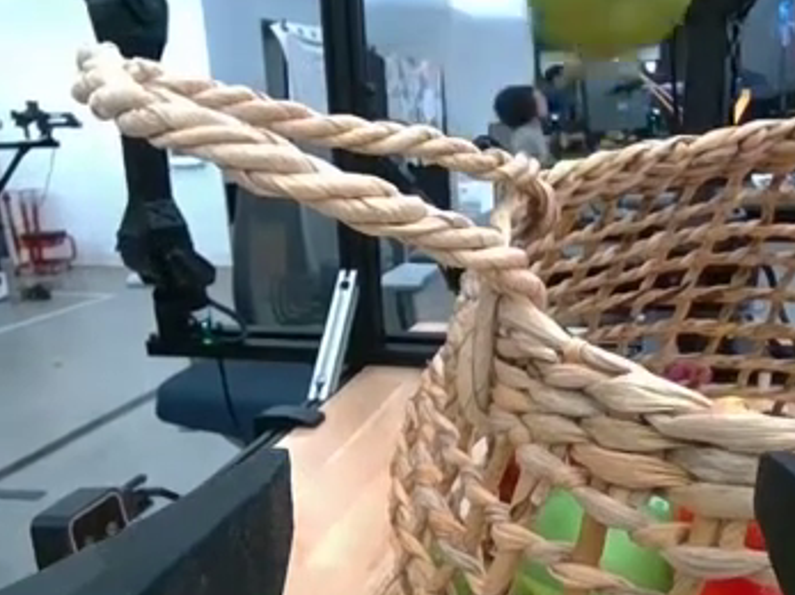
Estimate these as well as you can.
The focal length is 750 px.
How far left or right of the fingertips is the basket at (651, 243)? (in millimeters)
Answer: My estimate is 78 millimeters to the right.
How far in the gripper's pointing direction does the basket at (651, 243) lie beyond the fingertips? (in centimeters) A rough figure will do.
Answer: 26 centimeters more.
